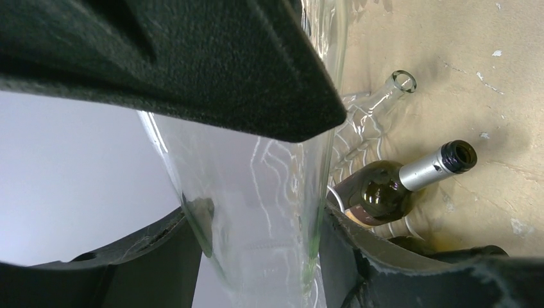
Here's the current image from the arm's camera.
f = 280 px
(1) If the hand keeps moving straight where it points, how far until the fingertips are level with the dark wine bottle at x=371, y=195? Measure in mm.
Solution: Around 104 millimetres to go.
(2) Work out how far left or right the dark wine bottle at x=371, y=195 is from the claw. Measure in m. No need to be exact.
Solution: About 0.12 metres right.
